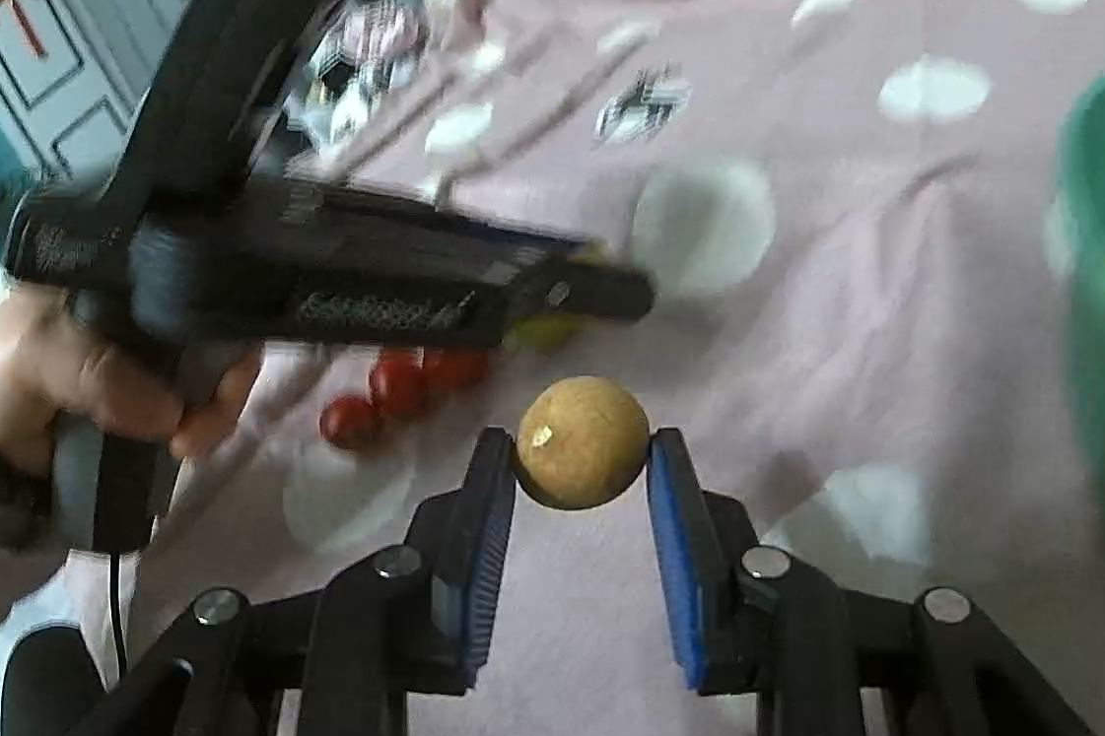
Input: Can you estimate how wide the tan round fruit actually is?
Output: approximately 2.5 cm
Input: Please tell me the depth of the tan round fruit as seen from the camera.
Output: approximately 10.7 cm
